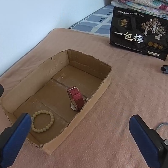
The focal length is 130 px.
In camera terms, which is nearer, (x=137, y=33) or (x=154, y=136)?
(x=154, y=136)

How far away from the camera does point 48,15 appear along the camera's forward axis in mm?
542

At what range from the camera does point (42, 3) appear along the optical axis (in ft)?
1.59

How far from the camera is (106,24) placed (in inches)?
27.06

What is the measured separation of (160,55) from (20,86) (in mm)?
472

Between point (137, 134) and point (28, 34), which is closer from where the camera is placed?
point (137, 134)

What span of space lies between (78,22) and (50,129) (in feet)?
2.14

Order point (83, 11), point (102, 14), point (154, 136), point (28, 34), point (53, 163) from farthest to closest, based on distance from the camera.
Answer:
1. point (102, 14)
2. point (83, 11)
3. point (28, 34)
4. point (53, 163)
5. point (154, 136)

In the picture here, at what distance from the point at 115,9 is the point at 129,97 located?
0.32 meters

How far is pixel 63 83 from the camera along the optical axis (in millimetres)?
375

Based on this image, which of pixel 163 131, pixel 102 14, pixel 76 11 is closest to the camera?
pixel 163 131

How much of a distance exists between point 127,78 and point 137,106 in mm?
100

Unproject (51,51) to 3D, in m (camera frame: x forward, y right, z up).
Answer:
(0.503, -0.132, 0.130)

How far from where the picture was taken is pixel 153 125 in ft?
0.89

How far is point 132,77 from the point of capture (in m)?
0.38

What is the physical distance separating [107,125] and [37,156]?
173mm

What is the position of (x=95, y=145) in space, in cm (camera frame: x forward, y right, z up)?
(25.8, 2.5, -13.1)

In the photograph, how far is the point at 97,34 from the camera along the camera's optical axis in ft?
1.90

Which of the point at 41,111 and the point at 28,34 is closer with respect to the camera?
the point at 41,111

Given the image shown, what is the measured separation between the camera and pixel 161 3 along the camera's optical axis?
0.74 metres

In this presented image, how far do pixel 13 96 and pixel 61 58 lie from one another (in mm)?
186

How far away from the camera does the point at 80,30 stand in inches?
25.08

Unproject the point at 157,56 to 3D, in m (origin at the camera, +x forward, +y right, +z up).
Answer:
(0.424, 0.276, 0.099)
